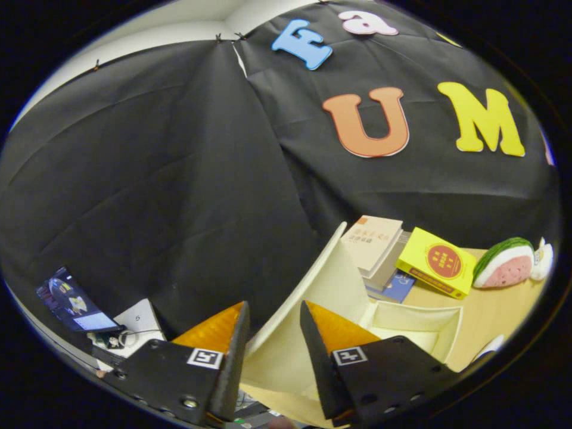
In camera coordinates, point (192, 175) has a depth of 582 mm.
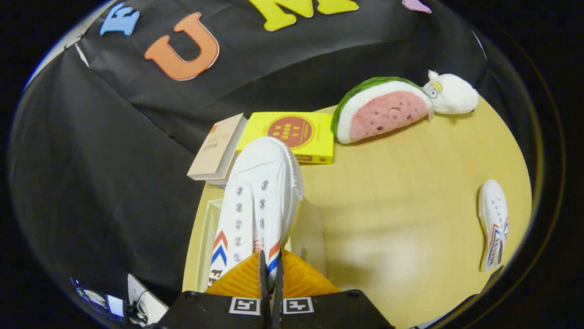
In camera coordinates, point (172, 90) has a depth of 583 mm.
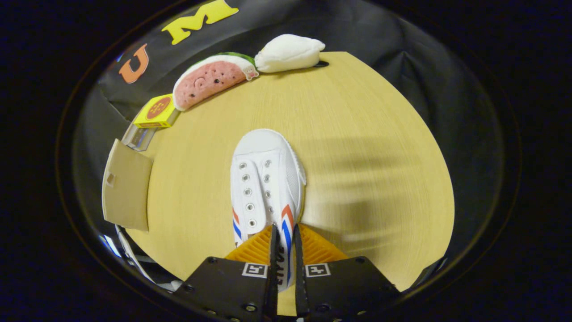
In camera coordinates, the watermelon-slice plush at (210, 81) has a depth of 290 mm.
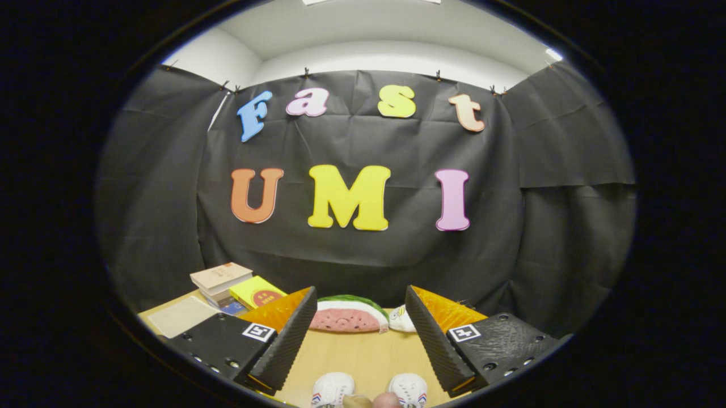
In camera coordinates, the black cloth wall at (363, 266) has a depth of 766 mm.
